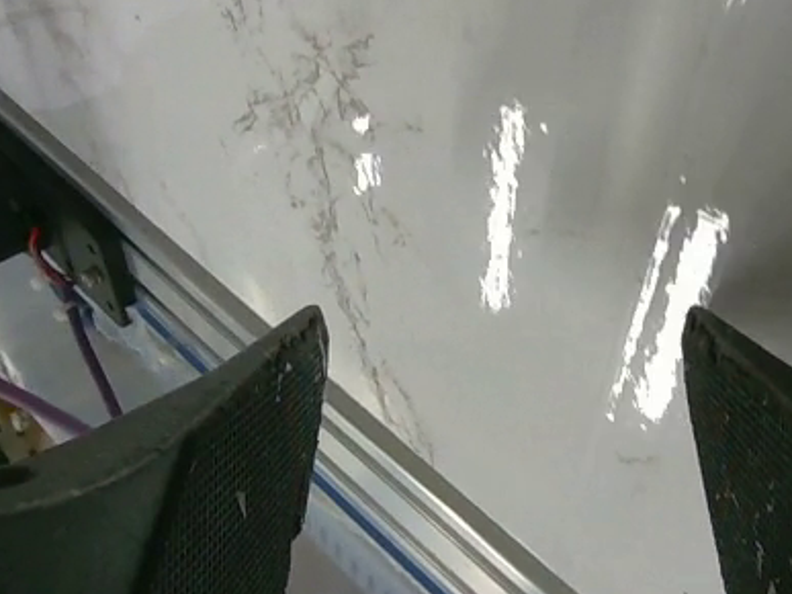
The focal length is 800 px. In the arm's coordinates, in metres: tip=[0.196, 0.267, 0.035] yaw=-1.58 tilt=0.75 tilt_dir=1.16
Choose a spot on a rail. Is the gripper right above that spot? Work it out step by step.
Rail: at (414, 519)
Where the gripper would land: (587, 255)
Offset right in the picture ≈ -0.072 m
Offset up in the picture ≈ -0.159 m
Picture right, in the arm's axes = (cos(yaw), sin(yaw)) = (cos(-1.58), sin(-1.58)) = (-0.009, -1.000)
Picture up, in the arm's axes = (-sin(yaw), cos(yaw)) = (1.000, -0.009)
Move = offset right × picture right + offset up × picture up = -0.072 × (-0.009, -1.000) + (-0.159) × (1.000, -0.009) = (-0.158, 0.073) m
Target = tip + move = (0.196, 0.267) + (-0.158, 0.073) = (0.038, 0.340) m
Length of the move = √((-0.158)² + 0.073²) = 0.174 m
Lined up (within 0.02 m)? 0.174 ≥ 0.02, so no
